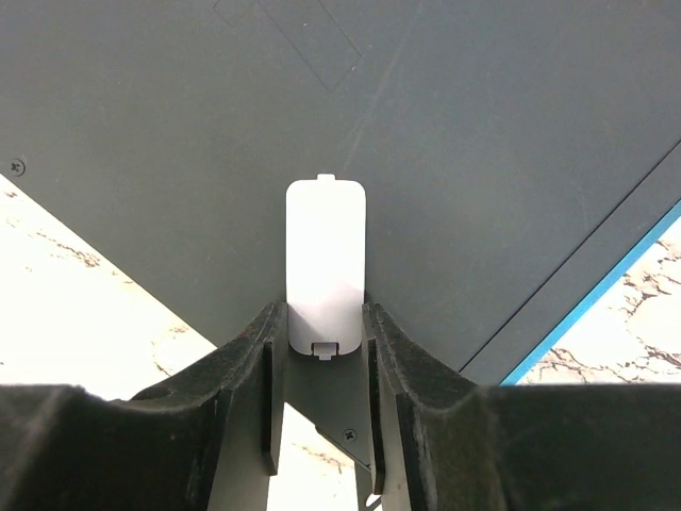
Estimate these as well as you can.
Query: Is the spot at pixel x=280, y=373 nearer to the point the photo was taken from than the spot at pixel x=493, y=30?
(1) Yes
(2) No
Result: 1
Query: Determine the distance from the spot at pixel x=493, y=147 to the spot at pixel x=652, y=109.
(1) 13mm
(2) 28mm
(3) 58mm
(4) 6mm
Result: 3
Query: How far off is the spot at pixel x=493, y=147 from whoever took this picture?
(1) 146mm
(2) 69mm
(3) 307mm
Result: 1
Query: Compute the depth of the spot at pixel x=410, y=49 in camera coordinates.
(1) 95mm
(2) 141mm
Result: 2
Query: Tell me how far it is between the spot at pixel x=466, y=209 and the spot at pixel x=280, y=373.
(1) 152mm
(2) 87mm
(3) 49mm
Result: 2
